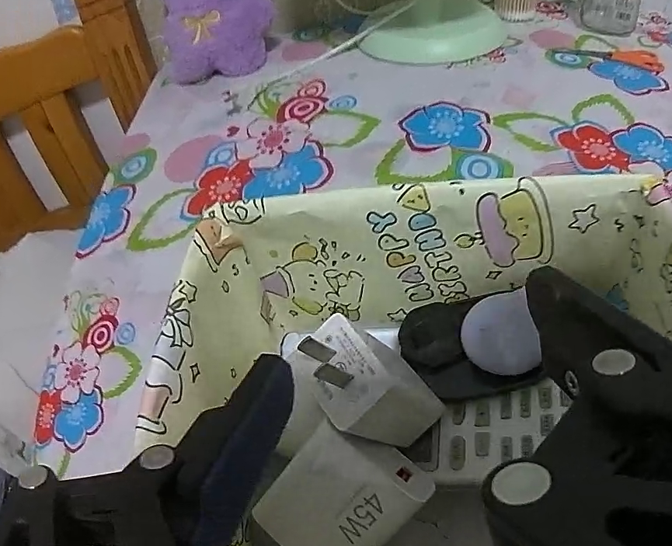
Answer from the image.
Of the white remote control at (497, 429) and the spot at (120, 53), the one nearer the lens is the white remote control at (497, 429).
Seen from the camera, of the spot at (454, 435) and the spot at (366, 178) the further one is the spot at (366, 178).
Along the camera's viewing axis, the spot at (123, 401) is 26.2 cm out.
